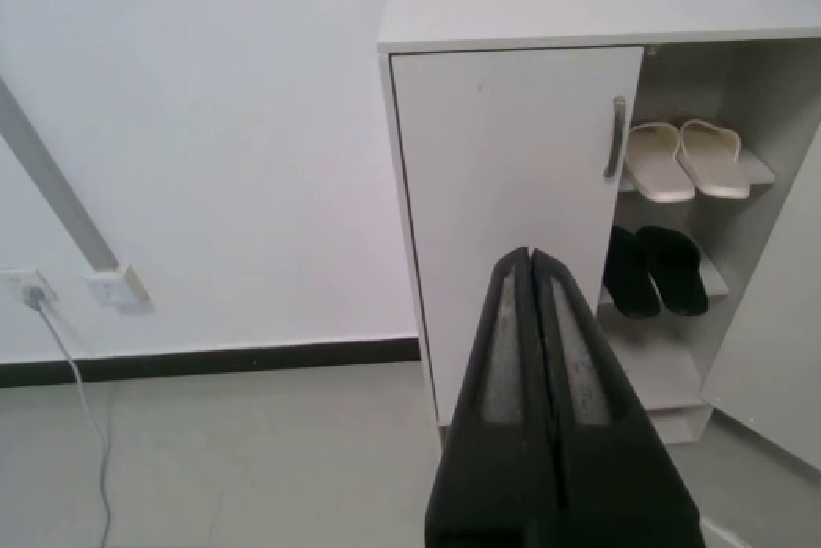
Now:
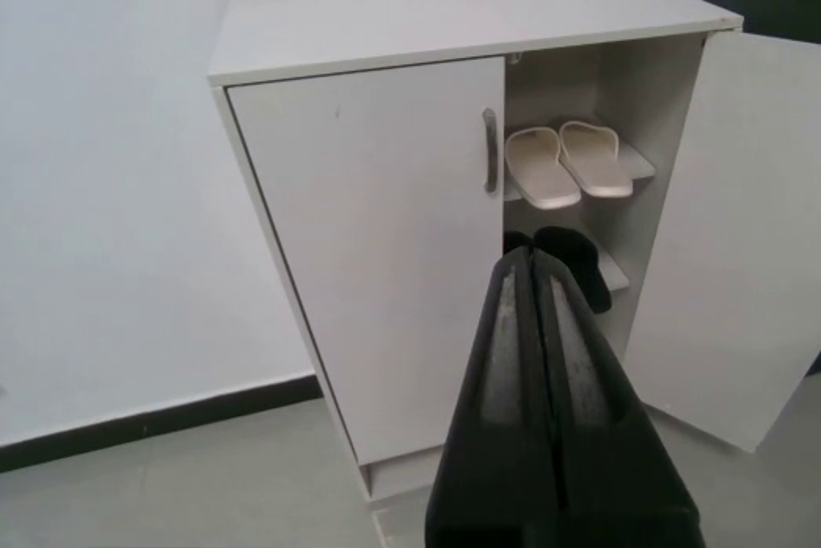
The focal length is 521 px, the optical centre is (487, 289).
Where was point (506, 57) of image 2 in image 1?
[645, 47]
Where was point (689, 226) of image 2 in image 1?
[805, 238]
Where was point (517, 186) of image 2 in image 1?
[631, 177]
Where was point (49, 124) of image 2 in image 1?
[226, 82]
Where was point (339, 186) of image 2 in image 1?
[471, 155]
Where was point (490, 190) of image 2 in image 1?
[608, 176]
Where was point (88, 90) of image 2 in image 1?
[261, 54]
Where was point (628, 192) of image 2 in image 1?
[744, 195]
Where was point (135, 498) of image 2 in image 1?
[241, 421]
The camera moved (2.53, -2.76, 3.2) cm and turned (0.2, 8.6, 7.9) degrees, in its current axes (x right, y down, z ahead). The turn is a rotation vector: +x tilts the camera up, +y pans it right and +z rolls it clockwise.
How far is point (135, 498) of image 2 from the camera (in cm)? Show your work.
Match in image 1: (241, 421)
Lens distortion: small
Without the rotation = (241, 421) rotated by (-0.2, -8.6, -7.9) degrees = (161, 475)
Shift in x = 161 − 135 = 26 px
Pixels from centre = 161 − 487 = -326 px
Depth = (focal length × move right − pixels from centre × move ahead) ÷ shift = (521 × 2.53 − (-326) × 3.2) ÷ 26 = (1318.13 − (-1043.2)) ÷ 26 = 2361.33 ÷ 26 = 90.8 cm
